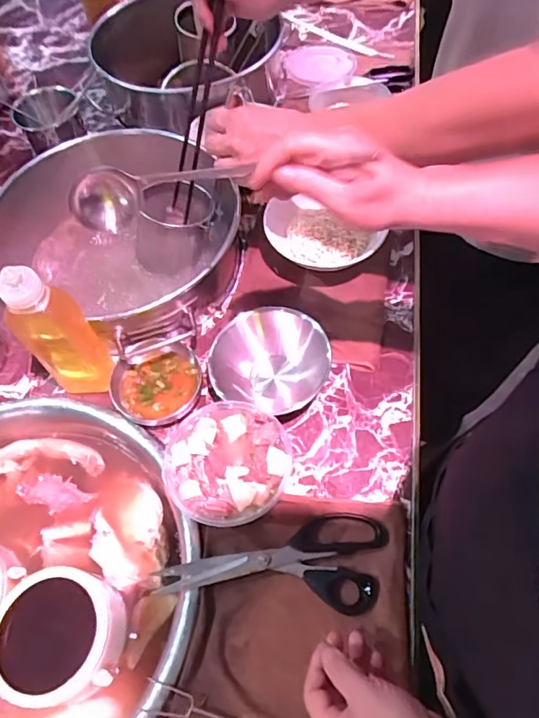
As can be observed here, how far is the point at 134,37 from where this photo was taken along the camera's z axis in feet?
3.163

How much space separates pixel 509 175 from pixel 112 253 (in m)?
0.611

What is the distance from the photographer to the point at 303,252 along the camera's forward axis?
712 mm

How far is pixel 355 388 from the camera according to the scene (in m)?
0.647

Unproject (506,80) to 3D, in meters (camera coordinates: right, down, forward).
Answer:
(0.188, -0.222, 0.392)

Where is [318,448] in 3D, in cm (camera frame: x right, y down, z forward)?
(6.1, 11.1, 60.6)

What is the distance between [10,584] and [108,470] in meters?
0.164

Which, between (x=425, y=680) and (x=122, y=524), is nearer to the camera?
(x=425, y=680)

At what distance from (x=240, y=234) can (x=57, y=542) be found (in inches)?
20.43

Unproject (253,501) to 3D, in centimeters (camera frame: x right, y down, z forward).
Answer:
(-1.6, 14.7, 50.8)

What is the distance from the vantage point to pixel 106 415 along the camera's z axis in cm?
63.7

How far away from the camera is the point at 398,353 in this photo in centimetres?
66.2

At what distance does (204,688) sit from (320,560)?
0.166 metres

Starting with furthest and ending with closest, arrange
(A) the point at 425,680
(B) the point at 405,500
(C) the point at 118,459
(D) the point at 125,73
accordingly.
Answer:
1. (D) the point at 125,73
2. (C) the point at 118,459
3. (B) the point at 405,500
4. (A) the point at 425,680

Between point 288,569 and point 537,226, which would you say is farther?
point 288,569

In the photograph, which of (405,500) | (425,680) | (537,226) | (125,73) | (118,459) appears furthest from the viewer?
(125,73)

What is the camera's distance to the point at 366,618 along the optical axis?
0.505 metres

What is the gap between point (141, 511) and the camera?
623mm

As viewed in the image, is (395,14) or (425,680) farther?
(395,14)

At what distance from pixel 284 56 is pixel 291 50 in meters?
0.018

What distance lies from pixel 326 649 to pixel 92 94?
103.4cm

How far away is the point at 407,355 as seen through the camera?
66.1 centimetres

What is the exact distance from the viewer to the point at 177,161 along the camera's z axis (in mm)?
796
